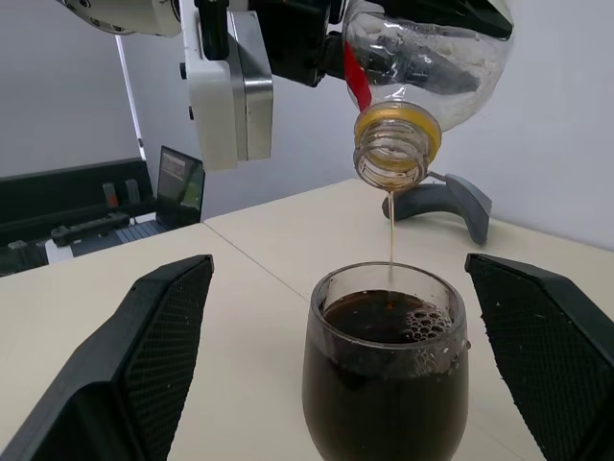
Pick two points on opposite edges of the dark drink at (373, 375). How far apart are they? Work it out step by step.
Physical size ≈ 6.3 cm
Edge pixels: (304, 375), (467, 375)
Size in pixels = 467 − 304 = 163 px
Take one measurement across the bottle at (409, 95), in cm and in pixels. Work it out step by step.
Physical size ≈ 5.6 cm
Edge pixels: (351, 95), (489, 95)
Size in pixels = 489 − 351 = 138 px
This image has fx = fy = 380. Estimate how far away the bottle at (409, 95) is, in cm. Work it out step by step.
Distance = focal length × physical size ÷ size in pixels = 380 × 5.6 ÷ 138 = 15.4 cm
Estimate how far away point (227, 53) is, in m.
0.114
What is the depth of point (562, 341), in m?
0.066
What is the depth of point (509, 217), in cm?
61.9
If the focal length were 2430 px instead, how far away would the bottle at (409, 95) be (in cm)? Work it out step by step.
Distance = focal length × physical size ÷ size in pixels = 2430 × 5.6 ÷ 138 = 98.6 cm
